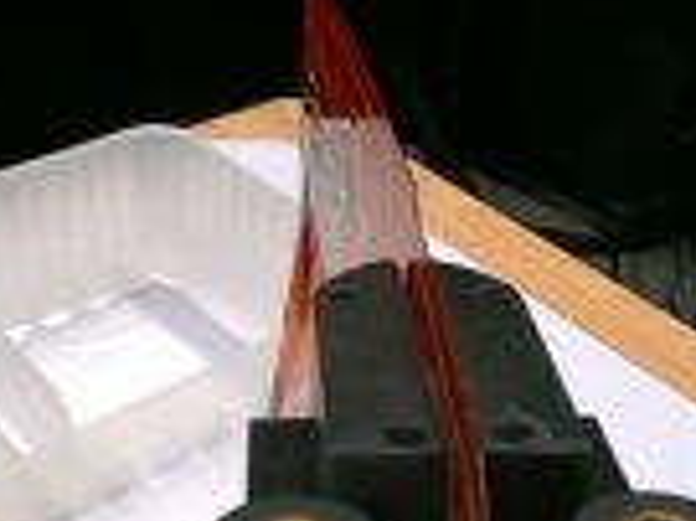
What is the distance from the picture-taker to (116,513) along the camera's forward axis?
0.479 metres

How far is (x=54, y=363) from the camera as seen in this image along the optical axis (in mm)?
557

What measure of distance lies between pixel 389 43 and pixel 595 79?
0.374 metres

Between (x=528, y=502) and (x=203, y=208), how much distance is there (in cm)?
50.3

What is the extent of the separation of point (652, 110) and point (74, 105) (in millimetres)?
916

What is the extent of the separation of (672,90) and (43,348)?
56.63 inches

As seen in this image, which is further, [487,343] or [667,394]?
[667,394]

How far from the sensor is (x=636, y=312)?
64.7cm

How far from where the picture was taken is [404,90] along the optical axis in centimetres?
177.9

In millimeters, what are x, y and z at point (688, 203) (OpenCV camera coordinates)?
(576, -95, 1919)

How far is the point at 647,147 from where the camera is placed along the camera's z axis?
187.3 cm

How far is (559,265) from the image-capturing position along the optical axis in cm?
68.2

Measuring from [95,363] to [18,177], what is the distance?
0.101 metres

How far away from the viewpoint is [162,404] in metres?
0.472

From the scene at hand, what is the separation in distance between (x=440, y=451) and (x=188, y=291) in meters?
0.536

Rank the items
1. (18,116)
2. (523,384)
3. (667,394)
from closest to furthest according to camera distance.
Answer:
(523,384) → (667,394) → (18,116)

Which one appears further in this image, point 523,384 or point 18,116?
point 18,116

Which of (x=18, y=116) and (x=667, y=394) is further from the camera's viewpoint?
(x=18, y=116)

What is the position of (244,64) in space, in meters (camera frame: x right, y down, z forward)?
(-0.165, -0.310, 1.782)

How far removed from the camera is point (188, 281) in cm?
60.4

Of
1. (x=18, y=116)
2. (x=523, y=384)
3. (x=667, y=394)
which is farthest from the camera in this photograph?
(x=18, y=116)

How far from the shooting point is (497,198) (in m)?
2.048

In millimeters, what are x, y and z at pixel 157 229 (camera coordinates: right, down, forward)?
(-102, -16, 596)
